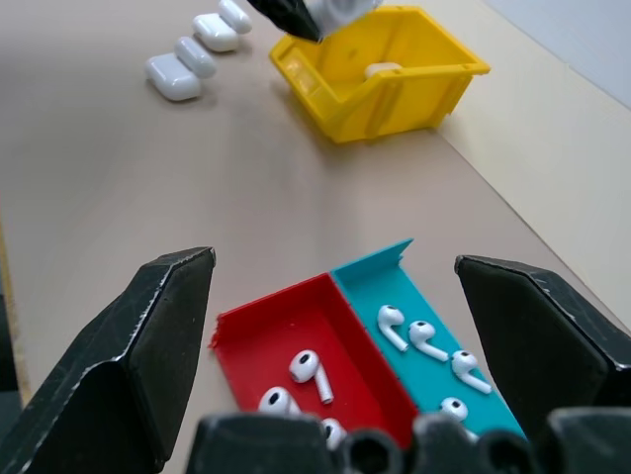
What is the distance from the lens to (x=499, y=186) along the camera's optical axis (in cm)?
37.9

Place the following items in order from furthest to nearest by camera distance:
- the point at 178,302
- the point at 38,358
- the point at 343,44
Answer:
1. the point at 343,44
2. the point at 38,358
3. the point at 178,302

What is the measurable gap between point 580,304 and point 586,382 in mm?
13

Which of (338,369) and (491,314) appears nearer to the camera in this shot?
(491,314)

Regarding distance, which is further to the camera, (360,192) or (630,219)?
(630,219)

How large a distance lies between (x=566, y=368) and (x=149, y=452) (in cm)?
7.2

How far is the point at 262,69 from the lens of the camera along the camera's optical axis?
0.41 metres

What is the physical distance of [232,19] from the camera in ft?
1.29

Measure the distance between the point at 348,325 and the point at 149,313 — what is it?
0.18m

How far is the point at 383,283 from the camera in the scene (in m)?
0.28

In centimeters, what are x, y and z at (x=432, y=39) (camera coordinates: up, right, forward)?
(19.8, 11.7, 38.9)

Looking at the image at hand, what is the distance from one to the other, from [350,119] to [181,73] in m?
0.15

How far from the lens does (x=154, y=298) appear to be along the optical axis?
0.215ft

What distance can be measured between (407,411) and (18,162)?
0.30 meters

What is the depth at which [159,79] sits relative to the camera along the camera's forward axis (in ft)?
1.08

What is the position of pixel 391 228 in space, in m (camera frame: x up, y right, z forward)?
(0.007, 0.060, 0.312)

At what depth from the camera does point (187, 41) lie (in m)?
0.34

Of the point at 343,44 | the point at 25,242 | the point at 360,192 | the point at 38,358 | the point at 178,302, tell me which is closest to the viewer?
the point at 178,302

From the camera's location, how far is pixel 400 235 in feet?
1.02

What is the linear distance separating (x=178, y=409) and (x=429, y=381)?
0.20 meters

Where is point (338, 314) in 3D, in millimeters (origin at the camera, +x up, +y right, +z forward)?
(-46, 14, 233)

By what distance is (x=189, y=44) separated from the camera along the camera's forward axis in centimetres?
34.1

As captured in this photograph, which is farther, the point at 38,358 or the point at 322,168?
the point at 322,168
